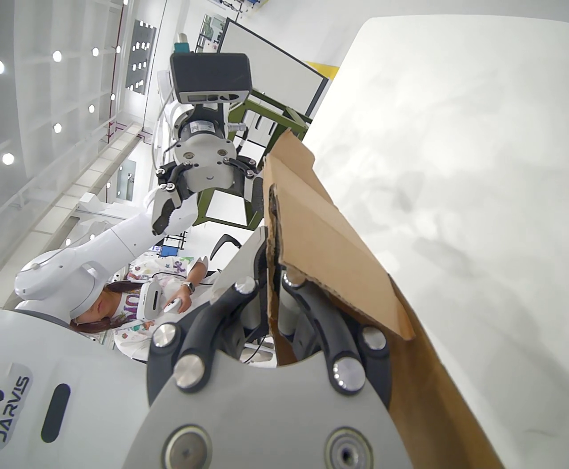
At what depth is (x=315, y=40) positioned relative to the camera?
6.799 ft

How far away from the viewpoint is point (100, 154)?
554.8 centimetres

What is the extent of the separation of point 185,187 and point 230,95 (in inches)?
4.46

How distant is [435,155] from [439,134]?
2.9cm

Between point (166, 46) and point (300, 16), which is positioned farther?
point (166, 46)

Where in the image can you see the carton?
(329, 249)

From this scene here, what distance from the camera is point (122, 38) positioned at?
4.93 m

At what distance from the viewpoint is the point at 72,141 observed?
4.92 m

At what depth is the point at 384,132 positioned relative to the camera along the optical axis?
13.78 inches

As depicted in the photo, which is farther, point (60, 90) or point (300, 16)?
point (60, 90)

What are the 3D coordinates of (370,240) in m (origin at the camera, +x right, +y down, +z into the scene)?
(0.154, 0.026, 0.345)

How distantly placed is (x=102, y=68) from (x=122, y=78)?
488 millimetres

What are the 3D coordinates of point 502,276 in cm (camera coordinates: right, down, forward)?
(22.4, 5.1, 19.0)

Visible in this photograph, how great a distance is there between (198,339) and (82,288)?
0.53 m

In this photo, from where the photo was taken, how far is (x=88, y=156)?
537.0 cm

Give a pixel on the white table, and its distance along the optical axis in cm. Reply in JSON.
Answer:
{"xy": [444, 134], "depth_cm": 26.2}

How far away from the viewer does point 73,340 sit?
0.32 m

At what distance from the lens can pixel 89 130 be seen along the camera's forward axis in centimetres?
537.9

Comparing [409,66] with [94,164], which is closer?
[409,66]
